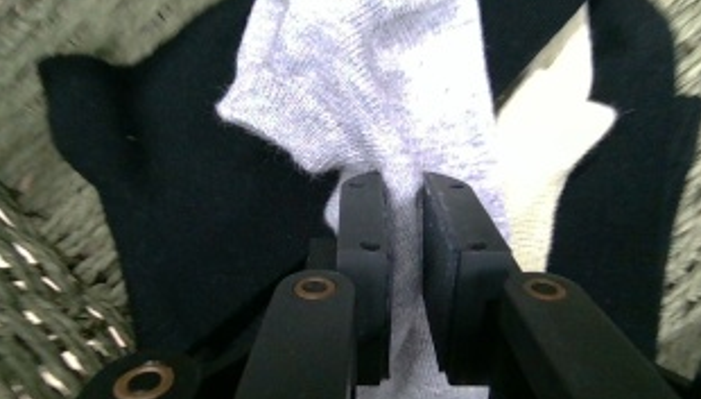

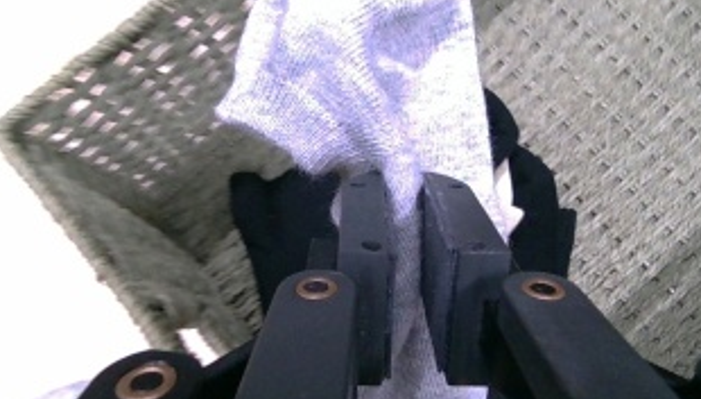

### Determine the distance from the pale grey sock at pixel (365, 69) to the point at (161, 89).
About 14.9 centimetres, straight-line.

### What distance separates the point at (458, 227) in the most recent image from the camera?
Its depth is about 8.7 centimetres.

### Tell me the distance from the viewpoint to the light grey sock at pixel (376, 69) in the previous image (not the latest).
Approximately 10.0 centimetres.

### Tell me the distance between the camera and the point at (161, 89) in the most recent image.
It's about 21.7 centimetres away.

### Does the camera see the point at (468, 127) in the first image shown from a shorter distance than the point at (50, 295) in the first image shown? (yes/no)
Yes.

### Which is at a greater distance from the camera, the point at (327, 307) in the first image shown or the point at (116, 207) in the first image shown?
The point at (116, 207) in the first image shown lies farther out.

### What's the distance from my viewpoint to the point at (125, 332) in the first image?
Approximately 15.4 centimetres.

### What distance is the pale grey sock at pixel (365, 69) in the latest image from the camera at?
9.6 centimetres.

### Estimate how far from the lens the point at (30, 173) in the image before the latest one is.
It's roughly 16.0 centimetres from the lens.

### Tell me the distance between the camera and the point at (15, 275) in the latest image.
It's roughly 28.7 centimetres from the lens.

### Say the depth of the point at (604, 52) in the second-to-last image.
Roughly 12.0 centimetres from the viewpoint.

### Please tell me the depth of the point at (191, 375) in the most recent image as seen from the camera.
About 6.1 centimetres.

